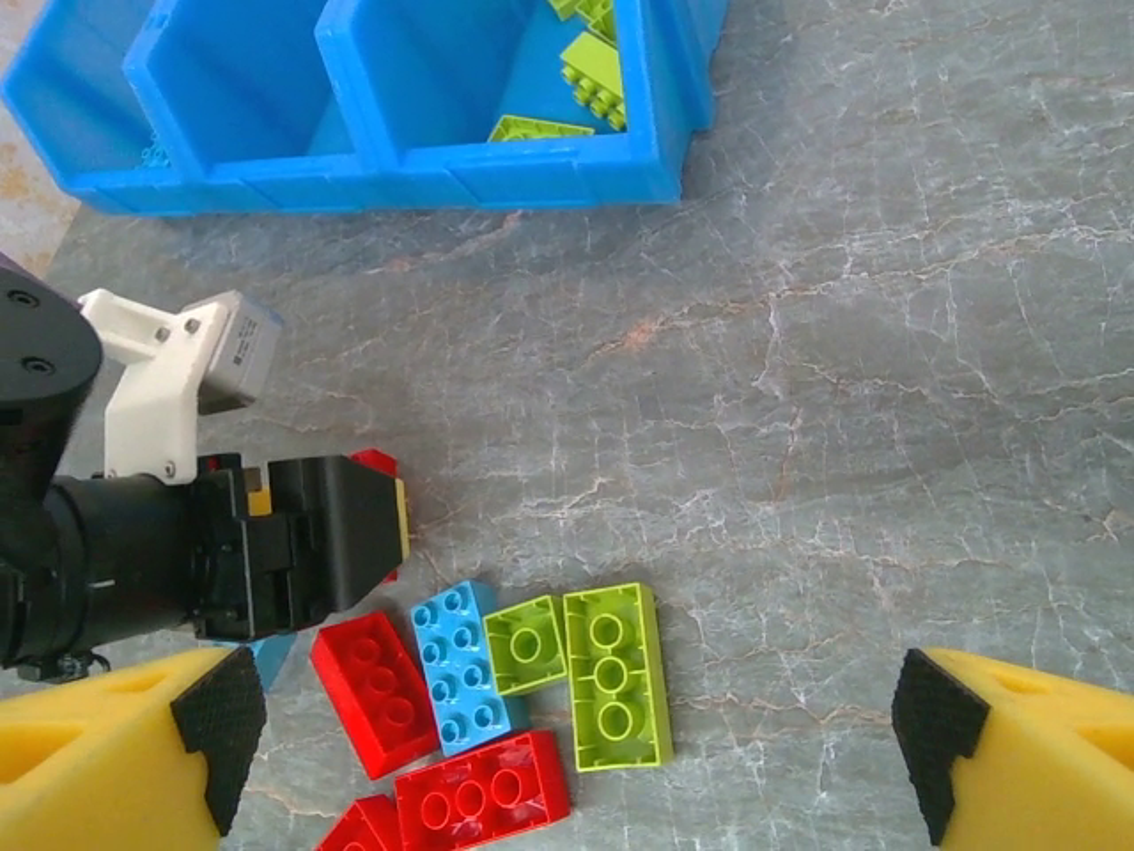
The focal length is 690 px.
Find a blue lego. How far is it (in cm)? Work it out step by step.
Location: (461, 665)
Opposite edges: (443, 590), (487, 742)
Size in the image = √((487 − 443)² + (742 − 590)²) = 158 px
Physical size ≈ 6.3 cm
Depth = focal length × physical size ÷ size in the image = 690 × 6.3 ÷ 158 = 27.5 cm
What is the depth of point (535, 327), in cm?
35.4
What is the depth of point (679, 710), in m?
0.264
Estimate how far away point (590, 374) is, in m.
0.331
